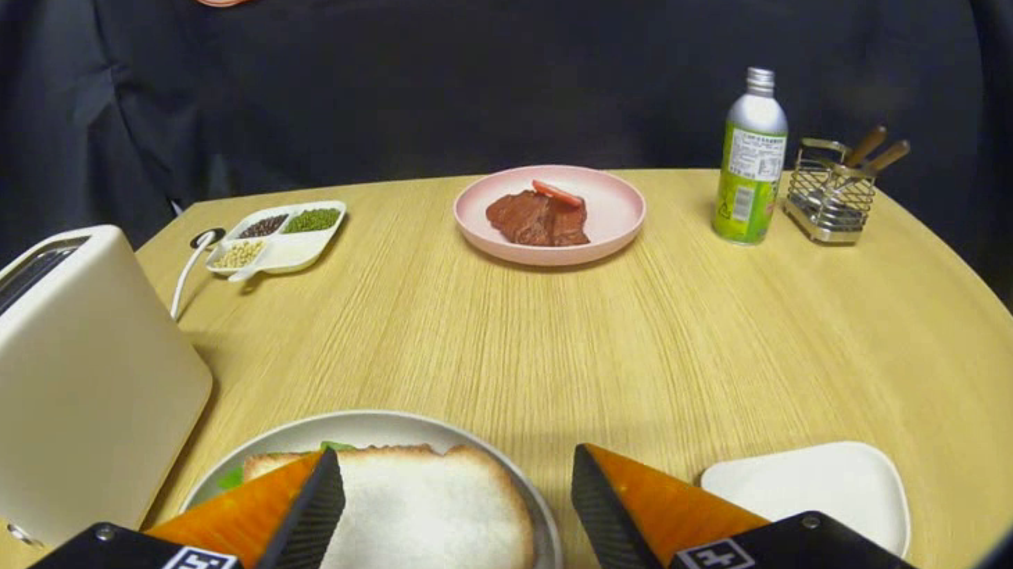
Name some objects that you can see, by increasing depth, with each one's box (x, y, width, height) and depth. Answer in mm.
1. green bottle: [712, 68, 76, 176], 333 mm
2. metal wire basket: [784, 137, 92, 109], 357 mm
3. brown meat slice: [487, 190, 63, 56], 456 mm
4. brown meat slice: [548, 200, 42, 47], 457 mm
5. white divided tray: [205, 201, 142, 75], 475 mm
6. pink plate: [454, 165, 193, 101], 485 mm

